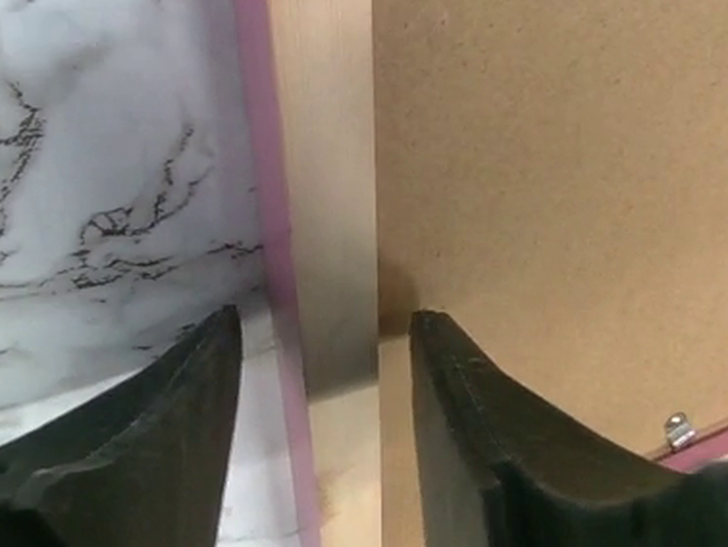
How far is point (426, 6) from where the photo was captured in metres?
0.118

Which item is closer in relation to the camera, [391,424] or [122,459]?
[122,459]

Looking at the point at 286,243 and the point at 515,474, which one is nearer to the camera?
the point at 515,474

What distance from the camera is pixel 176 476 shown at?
9.2 centimetres

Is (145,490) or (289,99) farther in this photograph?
(289,99)

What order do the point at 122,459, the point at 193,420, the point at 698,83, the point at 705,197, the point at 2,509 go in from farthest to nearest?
the point at 705,197
the point at 698,83
the point at 193,420
the point at 122,459
the point at 2,509

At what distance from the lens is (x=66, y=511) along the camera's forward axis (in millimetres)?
59

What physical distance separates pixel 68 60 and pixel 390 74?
50mm

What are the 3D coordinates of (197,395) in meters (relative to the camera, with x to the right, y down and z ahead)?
(-0.023, 0.016, 0.103)

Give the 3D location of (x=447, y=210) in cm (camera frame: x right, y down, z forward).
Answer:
(1.6, -1.2, 14.5)

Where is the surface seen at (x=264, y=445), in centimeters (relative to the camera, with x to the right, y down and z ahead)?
(-2.3, 4.0, 17.7)

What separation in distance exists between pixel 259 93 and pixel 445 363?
0.163 feet

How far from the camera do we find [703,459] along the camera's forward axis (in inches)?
9.38

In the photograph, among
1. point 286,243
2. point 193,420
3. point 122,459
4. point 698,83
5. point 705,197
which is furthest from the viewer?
point 705,197

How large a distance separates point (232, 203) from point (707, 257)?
4.79 inches

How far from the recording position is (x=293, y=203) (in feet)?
0.379

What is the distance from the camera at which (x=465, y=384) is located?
103 millimetres

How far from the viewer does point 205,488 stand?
0.360ft

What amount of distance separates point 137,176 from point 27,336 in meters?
0.036

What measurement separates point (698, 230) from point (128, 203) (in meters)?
0.131

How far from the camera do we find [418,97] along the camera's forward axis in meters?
0.128

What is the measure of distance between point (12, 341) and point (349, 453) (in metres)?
0.068

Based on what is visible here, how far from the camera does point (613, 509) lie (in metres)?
0.042
